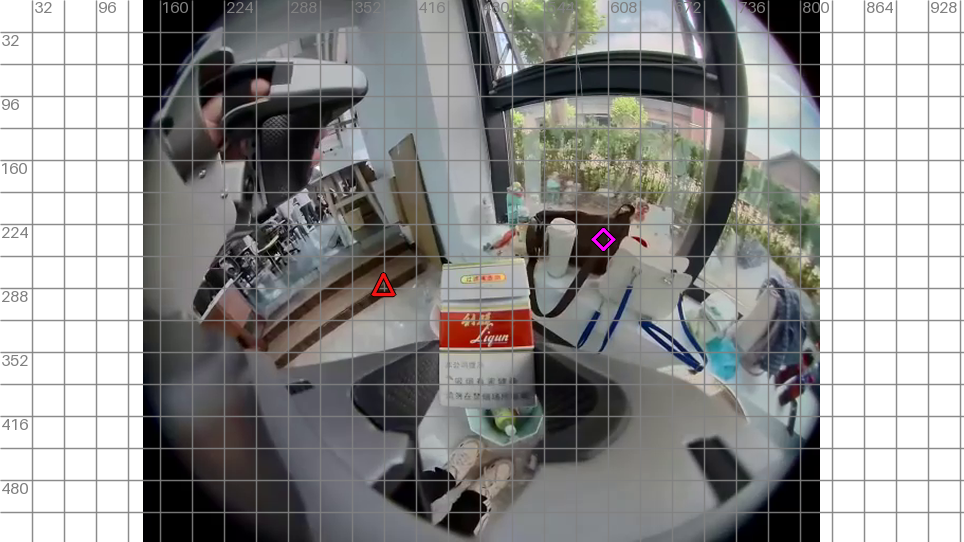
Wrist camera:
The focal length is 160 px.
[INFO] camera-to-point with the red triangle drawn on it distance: 109 centimeters.
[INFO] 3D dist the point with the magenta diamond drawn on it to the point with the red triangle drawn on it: 135 centimeters.
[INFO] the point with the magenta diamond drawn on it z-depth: 44 centimeters.
